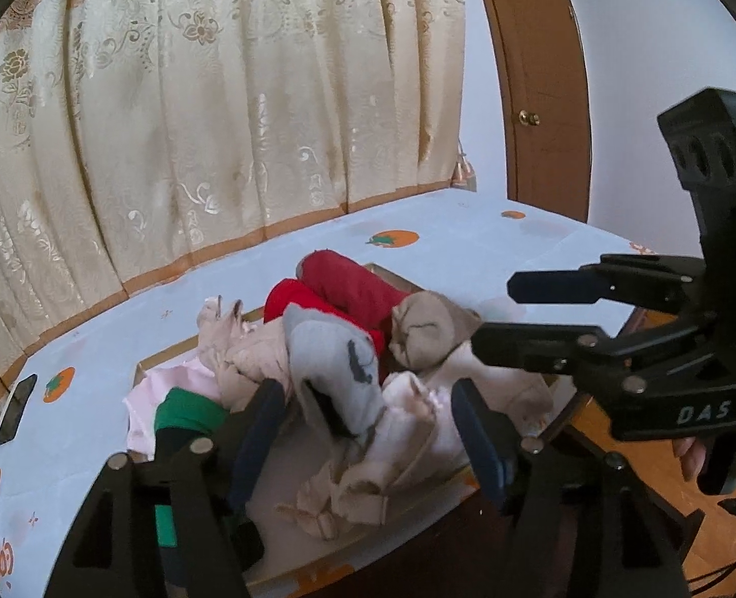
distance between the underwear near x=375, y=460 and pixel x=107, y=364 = 40.7 centimeters.
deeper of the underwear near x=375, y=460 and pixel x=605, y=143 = Pixel x=605, y=143.
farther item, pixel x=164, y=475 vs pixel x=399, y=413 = Pixel x=399, y=413.
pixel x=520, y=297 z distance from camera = 16.1 centimeters.
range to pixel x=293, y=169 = 56.4 centimeters.
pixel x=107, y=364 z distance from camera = 31.3 centimeters.
